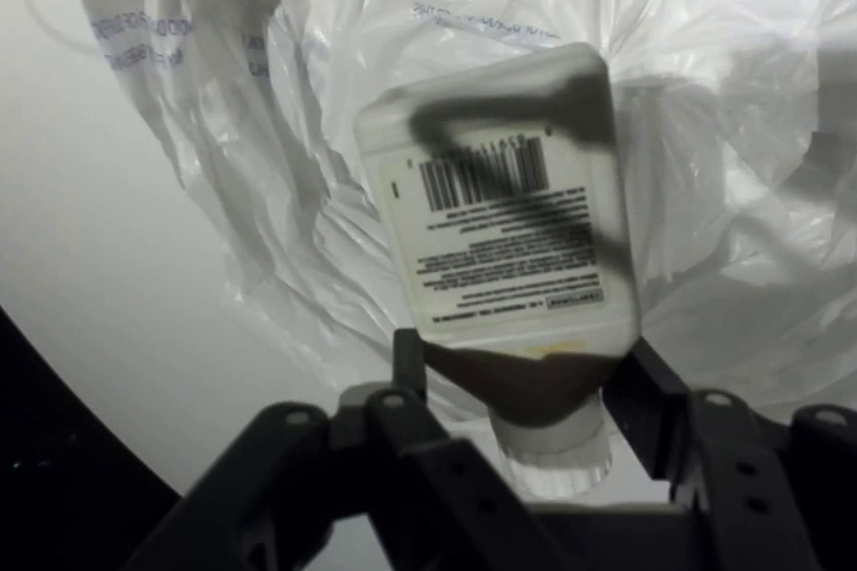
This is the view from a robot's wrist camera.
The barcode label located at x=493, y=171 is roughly 13 mm across.
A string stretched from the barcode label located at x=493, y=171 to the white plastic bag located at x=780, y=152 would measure 146 mm.
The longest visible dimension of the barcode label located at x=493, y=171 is 29 mm.
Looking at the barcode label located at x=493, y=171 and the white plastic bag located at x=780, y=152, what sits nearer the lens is the barcode label.
